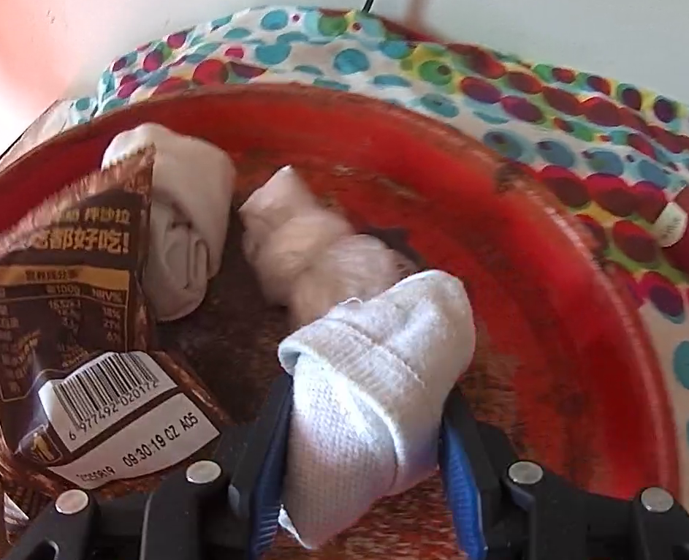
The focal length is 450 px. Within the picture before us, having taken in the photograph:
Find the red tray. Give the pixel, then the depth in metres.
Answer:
[553,230], 0.162 metres

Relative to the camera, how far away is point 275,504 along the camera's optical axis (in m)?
0.081

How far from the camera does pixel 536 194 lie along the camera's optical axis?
0.548 feet

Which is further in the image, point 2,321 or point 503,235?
point 503,235

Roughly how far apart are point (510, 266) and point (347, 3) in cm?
26.8

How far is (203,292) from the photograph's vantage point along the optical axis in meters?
0.172

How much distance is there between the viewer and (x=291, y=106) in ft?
0.689

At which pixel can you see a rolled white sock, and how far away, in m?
[370, 390], 0.097 m

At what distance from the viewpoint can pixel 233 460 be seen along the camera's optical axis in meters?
0.080

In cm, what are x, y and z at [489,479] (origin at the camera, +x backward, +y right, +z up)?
(-7.3, 2.6, -3.7)

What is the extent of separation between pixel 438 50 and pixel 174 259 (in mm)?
243

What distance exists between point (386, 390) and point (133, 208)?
94mm

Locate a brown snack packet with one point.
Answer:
(71, 318)

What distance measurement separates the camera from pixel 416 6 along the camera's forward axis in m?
0.302

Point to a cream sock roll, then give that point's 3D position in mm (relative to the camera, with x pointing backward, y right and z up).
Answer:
[187,222], at (-159, -59, 21)

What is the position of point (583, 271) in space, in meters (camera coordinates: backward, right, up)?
(-0.152, 0.089, 0.003)

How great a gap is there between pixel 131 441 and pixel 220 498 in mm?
41

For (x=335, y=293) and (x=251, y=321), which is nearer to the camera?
(x=335, y=293)

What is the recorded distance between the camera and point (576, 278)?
15.5 cm

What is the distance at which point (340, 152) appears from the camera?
0.221 metres
